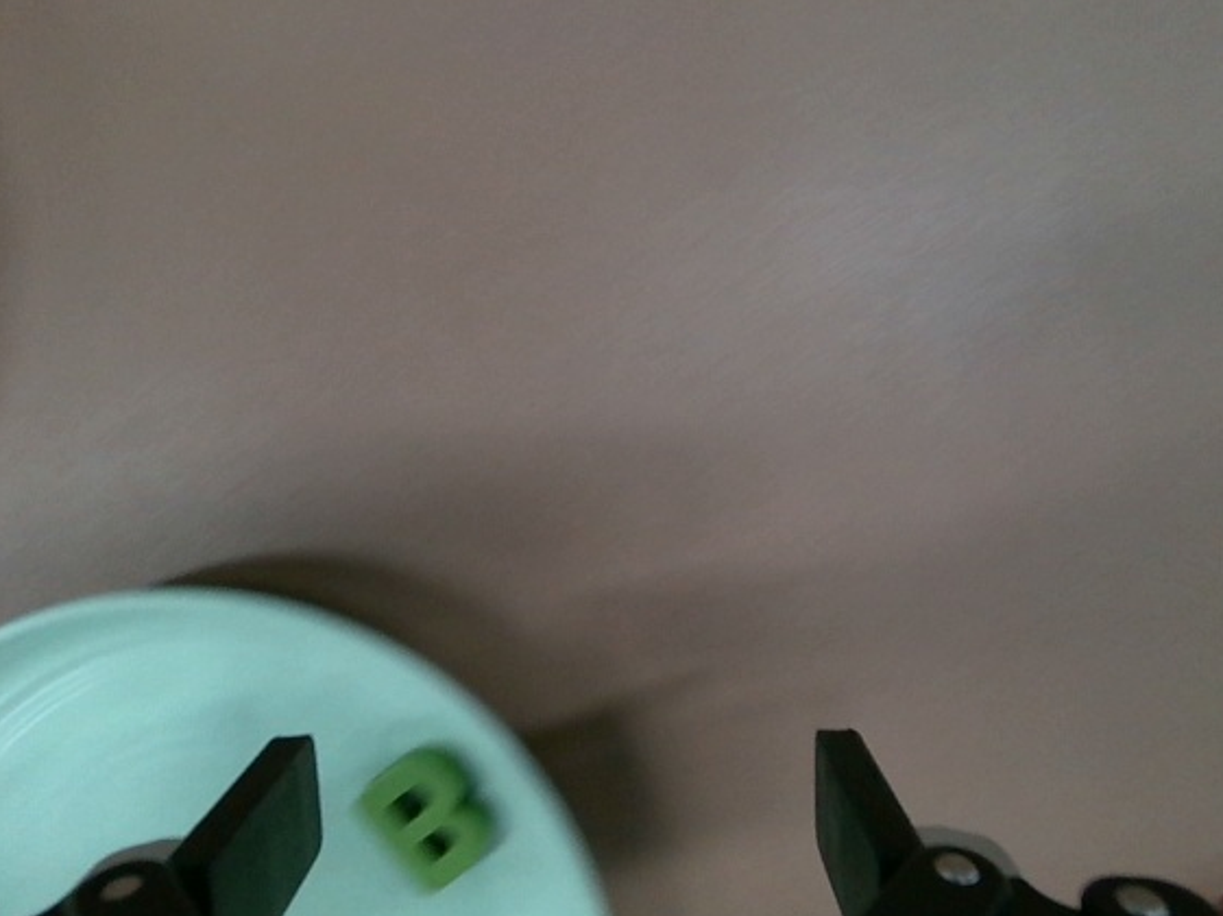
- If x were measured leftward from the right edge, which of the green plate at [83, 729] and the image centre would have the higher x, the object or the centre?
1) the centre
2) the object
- 2
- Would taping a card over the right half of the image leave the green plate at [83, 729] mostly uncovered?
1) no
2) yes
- 2
